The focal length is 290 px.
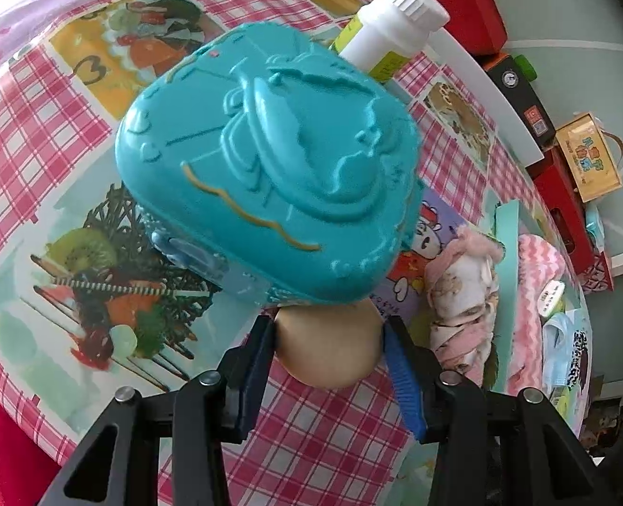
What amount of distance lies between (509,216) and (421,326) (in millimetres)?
184

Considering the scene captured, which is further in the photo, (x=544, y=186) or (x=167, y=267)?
(x=544, y=186)

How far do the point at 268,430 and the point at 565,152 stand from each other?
0.808 meters

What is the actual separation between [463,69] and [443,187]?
31.5cm

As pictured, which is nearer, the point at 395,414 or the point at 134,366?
the point at 134,366

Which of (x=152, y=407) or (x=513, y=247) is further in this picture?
(x=513, y=247)

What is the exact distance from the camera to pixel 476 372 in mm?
130

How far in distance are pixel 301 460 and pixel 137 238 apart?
134mm

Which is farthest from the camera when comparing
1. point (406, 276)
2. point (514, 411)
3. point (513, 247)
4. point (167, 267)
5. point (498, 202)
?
point (498, 202)

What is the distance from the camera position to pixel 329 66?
75mm

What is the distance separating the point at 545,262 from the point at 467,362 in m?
0.216

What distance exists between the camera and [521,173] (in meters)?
0.360

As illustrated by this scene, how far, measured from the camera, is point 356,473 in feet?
0.424

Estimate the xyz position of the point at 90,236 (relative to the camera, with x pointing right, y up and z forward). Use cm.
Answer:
(-10.4, 0.7, 10.8)

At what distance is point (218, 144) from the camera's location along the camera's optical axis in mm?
56

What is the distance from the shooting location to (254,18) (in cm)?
18.6

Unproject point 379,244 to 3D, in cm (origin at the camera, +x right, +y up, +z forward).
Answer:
(1.6, 0.2, 6.9)

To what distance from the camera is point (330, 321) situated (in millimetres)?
113

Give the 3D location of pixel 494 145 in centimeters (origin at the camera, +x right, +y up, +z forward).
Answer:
(25.4, 15.1, 32.9)

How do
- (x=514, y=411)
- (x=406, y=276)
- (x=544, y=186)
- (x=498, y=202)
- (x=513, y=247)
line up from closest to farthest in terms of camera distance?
(x=514, y=411) → (x=406, y=276) → (x=513, y=247) → (x=498, y=202) → (x=544, y=186)

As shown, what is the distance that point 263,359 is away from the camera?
99mm

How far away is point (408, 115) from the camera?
9.1cm

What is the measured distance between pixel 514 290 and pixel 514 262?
1.14 inches
